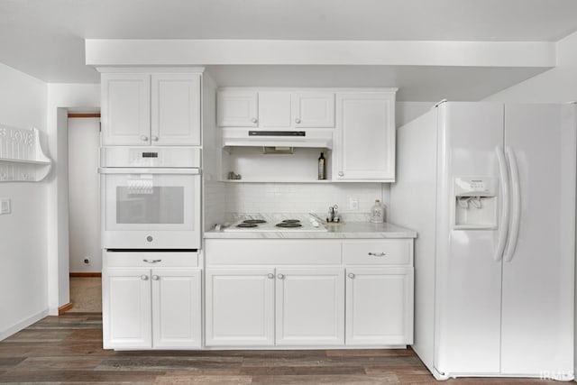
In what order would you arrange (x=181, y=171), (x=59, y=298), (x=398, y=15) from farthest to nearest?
1. (x=59, y=298)
2. (x=181, y=171)
3. (x=398, y=15)

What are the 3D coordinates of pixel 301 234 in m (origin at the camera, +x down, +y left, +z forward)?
(0.33, -0.10, 2.44)

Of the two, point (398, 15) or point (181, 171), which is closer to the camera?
point (398, 15)

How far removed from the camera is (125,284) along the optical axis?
2.39 m

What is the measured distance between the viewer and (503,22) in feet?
6.88

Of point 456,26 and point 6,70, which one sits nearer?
point 456,26

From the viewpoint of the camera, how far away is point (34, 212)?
120 inches

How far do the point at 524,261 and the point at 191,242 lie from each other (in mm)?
2340

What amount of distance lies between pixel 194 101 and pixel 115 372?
2.06m

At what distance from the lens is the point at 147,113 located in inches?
93.9

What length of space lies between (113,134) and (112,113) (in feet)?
0.54

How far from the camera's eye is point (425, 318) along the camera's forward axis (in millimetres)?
2293

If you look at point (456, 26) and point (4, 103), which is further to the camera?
point (4, 103)

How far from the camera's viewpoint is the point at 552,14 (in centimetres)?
200

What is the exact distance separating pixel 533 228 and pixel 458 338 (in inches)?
35.1

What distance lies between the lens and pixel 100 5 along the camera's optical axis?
1.90m

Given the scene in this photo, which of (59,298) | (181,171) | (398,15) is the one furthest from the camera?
(59,298)

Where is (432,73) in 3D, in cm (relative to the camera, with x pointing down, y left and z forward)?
(-95, -115, 251)

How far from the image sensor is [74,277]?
4527 mm

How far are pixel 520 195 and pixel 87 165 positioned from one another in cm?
511

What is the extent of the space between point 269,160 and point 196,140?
92 centimetres

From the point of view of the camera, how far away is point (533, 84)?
8.46ft

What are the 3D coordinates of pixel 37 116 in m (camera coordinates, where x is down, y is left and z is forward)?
(-0.74, 2.46, 3.07)
